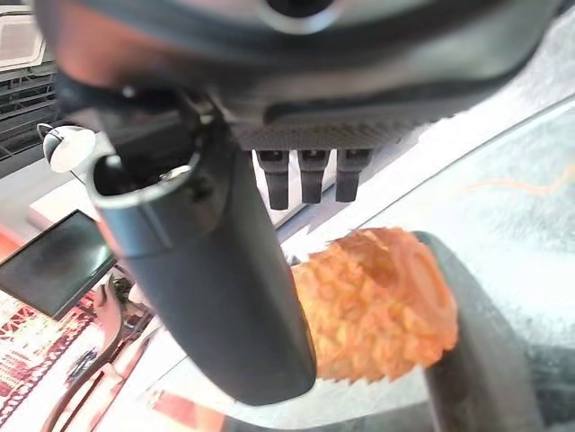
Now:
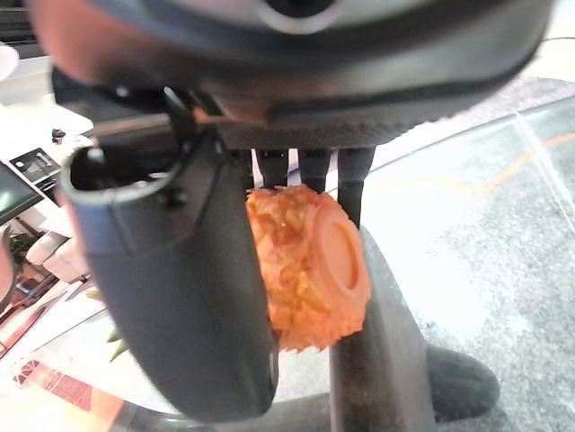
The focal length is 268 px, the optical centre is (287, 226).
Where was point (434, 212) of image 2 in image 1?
[496, 221]
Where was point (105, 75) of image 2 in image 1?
on the gripper
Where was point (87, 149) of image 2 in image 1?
on the gripper
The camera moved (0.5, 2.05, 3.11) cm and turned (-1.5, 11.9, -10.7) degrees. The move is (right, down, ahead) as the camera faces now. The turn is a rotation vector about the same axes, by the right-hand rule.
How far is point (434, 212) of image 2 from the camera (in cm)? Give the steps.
Match in image 1: (496, 221)
Lens distortion: small
With the camera's turn undone = (496, 221) rotated by (1.5, -11.9, 10.7) degrees = (416, 244)
Parallax in y = 244 - 212 = 32 px
Pixels from centre = 244 - 226 = 18 px
Depth = (focal length × move down - pixels from centre × move ahead) / parallax = (268 × 2.05 - 18 × 3.11) / 32 = (549.4 - 55.98) / 32 = 493.42 / 32 = 15.4 cm
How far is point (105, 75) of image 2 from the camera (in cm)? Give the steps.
Match in image 1: it moves with the camera, so can't triangulate
Depth ≈ 4.5 cm
